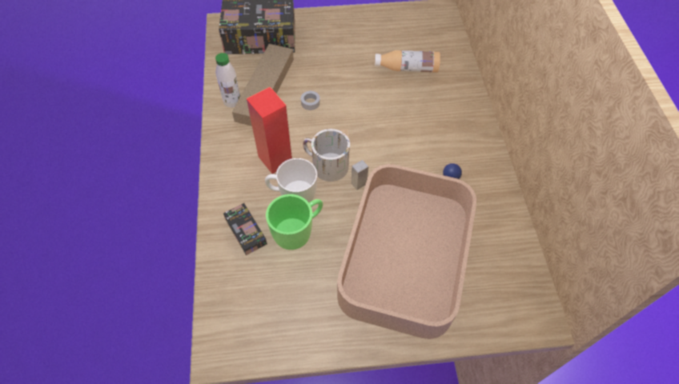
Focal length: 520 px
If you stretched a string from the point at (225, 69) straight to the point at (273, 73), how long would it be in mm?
147 mm.
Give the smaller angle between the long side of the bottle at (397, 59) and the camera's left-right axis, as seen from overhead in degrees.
2 deg.
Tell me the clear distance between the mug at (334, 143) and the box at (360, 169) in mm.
24 mm.
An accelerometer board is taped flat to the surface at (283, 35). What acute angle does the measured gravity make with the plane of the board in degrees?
0 deg.
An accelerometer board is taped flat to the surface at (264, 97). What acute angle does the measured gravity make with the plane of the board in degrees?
90 deg.
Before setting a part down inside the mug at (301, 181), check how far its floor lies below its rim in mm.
74 mm.
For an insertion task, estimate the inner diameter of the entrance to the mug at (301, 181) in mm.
81 mm.
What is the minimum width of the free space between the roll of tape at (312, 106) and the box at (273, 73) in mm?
68 mm.
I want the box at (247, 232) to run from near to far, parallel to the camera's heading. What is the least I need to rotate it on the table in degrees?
33 deg.
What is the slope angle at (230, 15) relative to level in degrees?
0 deg.
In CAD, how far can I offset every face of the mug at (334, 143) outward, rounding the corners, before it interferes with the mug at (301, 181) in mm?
21 mm.
